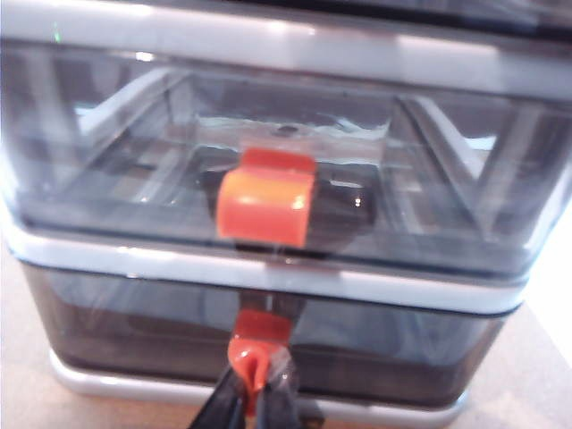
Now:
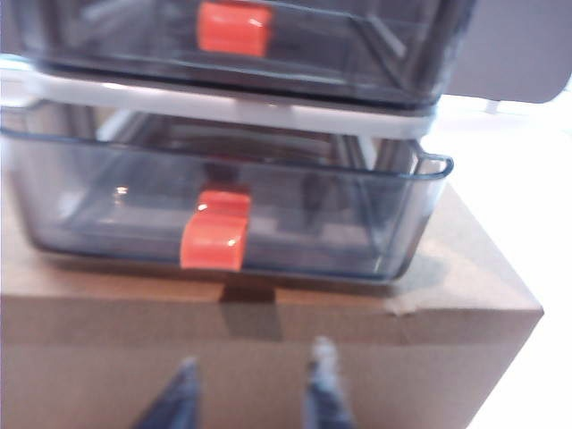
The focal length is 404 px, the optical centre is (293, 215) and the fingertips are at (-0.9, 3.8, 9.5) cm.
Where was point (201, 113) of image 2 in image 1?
[221, 278]
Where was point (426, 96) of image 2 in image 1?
[515, 260]
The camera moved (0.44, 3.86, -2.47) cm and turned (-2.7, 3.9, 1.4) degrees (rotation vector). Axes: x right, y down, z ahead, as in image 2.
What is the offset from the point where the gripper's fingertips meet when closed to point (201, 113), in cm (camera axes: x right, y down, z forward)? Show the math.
Match in image 1: (221, 278)
Lens distortion: small
Without the rotation = (221, 278) rotated by (2.7, -3.9, -1.4) degrees = (194, 261)
Shift in y = 261 - 113 = 148 px
Pixels from centre = 261 - 215 = 46 px
Depth = (focal length · move down - pixels from centre · move ahead) / shift = (404 · 3.86 - 46 · (-2.47)) / 148 = (1559.44 - (-113.62)) / 148 = 1673.06 / 148 = 11.3 cm
Right of the camera = (x - centre x) · depth / focal length = (201 - 293) · 11.3 / 404 = -2.6 cm
Down from the camera = (y - centre y) · depth / focal length = (113 - 215) · 11.3 / 404 = -2.9 cm
From the fingertips = (right, down, depth) - fingertips = (-2.6, -2.9, 11.3) - (-0.9, 3.8, 9.5) = (-1.7, -6.7, 1.8) cm
Between the fingers? no
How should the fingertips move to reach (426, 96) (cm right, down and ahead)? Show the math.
Match in image 1: (515, 260)
Lens distortion: small
Without the rotation = (515, 260) rotated by (2.7, -3.9, -1.4) degrees = (480, 235)
Shift in y = 235 - 96 = 139 px
Pixels from centre = 235 - 215 = 20 px
Depth = (focal length · move down - pixels from centre · move ahead) / shift = (404 · 3.86 - 20 · (-2.47)) / 139 = (1559.44 - (-49.4)) / 139 = 1608.84 / 139 = 11.6 cm
Right of the camera = (x - centre x) · depth / focal length = (426 - 293) · 11.6 / 404 = 3.8 cm
Down from the camera = (y - centre y) · depth / focal length = (96 - 215) · 11.6 / 404 = -3.4 cm
From the fingertips = (right, down, depth) - fingertips = (3.8, -3.4, 11.6) - (-0.9, 3.8, 9.5) = (4.7, -7.2, 2.1) cm
Between the fingers? no
